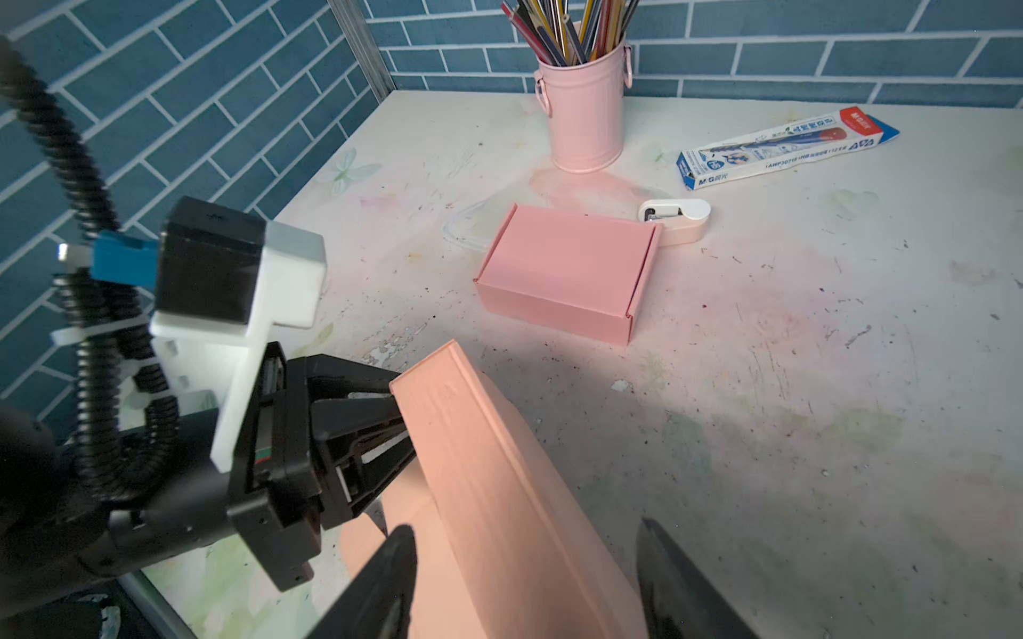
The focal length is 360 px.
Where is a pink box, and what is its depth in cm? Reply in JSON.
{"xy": [562, 276], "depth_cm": 32.8}
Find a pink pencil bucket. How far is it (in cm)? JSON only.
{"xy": [577, 91], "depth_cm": 37.7}
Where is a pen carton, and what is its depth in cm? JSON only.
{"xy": [843, 131], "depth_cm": 37.7}
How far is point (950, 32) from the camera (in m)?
0.367
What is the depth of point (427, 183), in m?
0.520
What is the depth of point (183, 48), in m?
0.478
